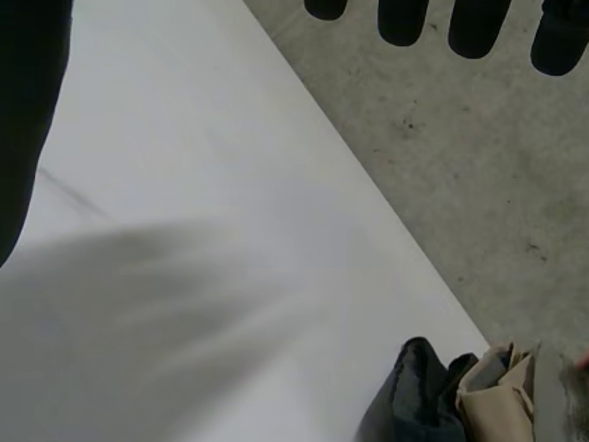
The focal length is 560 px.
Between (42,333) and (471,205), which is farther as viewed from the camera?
(471,205)

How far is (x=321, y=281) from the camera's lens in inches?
14.99

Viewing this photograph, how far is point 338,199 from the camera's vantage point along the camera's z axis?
1.734 feet

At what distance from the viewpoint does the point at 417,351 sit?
402 mm

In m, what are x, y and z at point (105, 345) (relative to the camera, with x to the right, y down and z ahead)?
(-0.069, 0.046, 0.201)

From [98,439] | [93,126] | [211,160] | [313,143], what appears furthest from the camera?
[313,143]

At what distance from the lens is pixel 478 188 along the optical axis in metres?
0.65

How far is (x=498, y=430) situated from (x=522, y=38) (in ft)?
1.65

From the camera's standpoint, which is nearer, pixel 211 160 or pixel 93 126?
pixel 93 126

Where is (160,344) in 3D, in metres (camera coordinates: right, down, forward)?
(-0.054, 0.050, 0.223)

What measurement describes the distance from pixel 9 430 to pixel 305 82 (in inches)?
24.74

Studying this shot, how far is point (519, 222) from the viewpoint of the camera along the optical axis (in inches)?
25.14

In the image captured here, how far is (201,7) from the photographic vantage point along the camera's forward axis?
0.56 m

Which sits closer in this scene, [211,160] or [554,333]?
[211,160]

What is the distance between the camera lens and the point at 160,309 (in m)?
0.24

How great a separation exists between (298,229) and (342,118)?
34.1cm

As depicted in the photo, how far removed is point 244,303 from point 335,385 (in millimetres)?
73

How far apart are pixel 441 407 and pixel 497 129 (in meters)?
0.44

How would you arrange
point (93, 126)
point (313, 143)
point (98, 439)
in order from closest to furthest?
point (98, 439) < point (93, 126) < point (313, 143)

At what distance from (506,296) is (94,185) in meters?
0.54

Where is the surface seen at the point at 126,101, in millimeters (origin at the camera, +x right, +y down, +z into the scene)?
(-97, -69, 323)

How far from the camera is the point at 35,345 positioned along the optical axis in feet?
0.58

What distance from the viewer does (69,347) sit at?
7.41 inches
